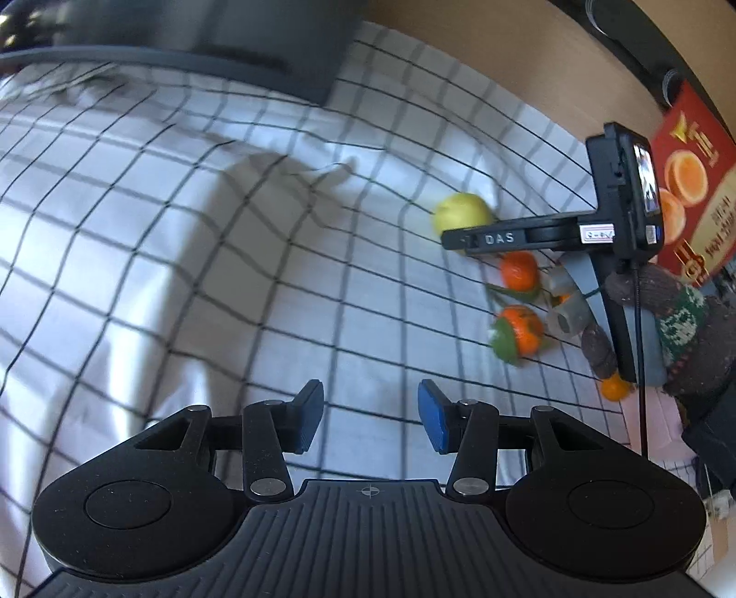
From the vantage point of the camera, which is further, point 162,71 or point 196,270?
point 162,71

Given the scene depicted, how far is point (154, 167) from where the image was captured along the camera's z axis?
0.18 metres

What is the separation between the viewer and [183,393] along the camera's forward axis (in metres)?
0.15

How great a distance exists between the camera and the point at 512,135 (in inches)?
14.38

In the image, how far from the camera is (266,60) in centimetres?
20.8

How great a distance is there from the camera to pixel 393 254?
0.29 meters

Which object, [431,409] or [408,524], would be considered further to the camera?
[431,409]

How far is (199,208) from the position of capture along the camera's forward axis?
0.18 metres

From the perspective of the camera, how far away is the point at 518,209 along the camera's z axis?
375mm

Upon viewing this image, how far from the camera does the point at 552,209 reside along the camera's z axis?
420 mm

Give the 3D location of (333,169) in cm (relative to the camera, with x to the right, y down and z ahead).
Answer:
(-3.3, -12.5, 30.3)

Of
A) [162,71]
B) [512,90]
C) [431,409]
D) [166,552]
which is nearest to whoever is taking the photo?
[166,552]

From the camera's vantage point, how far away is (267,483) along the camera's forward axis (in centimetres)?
6.2

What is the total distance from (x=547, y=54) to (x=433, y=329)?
353 millimetres

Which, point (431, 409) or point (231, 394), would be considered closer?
point (431, 409)

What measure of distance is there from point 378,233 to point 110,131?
248mm

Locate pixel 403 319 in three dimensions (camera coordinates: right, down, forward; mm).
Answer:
(25, 11, 249)

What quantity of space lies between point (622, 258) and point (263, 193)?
0.25 m

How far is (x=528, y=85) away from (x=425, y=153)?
0.544ft

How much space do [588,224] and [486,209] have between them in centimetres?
12.8

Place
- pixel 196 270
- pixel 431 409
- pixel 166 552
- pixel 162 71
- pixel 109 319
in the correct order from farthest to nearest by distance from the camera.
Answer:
1. pixel 162 71
2. pixel 196 270
3. pixel 109 319
4. pixel 431 409
5. pixel 166 552

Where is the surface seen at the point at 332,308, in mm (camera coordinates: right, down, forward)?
(-24, 3, 229)

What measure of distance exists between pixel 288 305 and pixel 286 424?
13.2 cm
